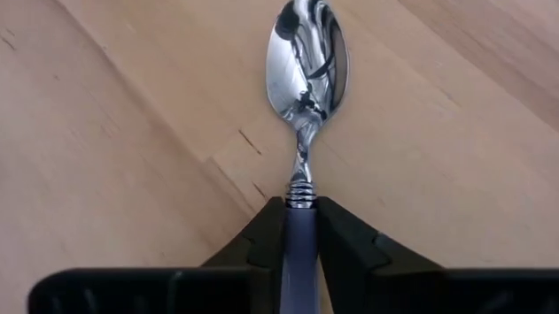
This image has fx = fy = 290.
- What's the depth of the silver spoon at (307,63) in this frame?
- approx. 11 centimetres
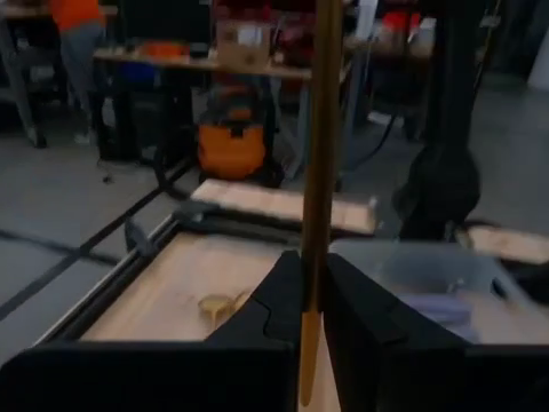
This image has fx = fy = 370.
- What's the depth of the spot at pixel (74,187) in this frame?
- approx. 250 centimetres
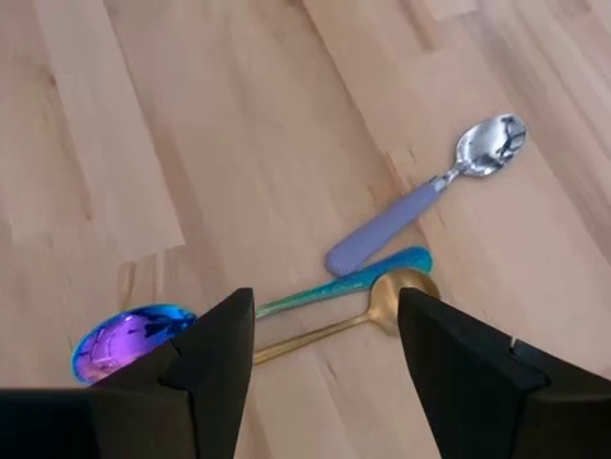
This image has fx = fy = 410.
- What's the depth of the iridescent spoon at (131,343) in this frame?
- approx. 20 centimetres
